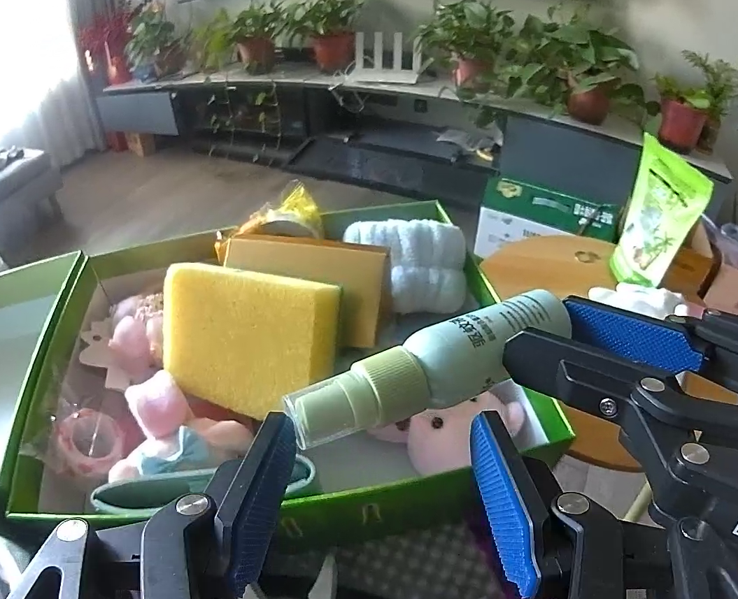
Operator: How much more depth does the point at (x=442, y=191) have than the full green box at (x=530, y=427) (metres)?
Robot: 1.02 m
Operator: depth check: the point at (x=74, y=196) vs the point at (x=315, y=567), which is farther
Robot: The point at (x=74, y=196)
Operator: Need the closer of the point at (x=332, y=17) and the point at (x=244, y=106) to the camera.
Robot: The point at (x=332, y=17)
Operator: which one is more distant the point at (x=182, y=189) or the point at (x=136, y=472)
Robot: The point at (x=182, y=189)
